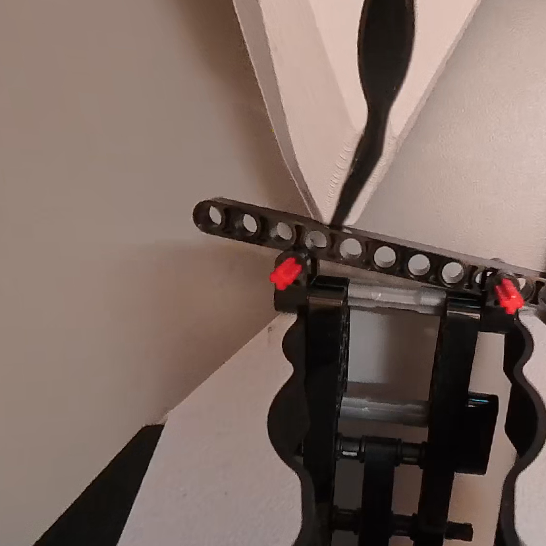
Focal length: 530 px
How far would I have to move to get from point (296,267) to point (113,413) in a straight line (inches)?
4.4 inches.
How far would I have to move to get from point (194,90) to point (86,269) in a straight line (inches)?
2.7 inches.
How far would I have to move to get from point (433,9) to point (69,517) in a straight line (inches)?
4.3 inches.
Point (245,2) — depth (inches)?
4.1 inches.
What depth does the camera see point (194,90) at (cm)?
18.3 centimeters.
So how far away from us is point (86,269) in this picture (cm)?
19.7 centimeters.
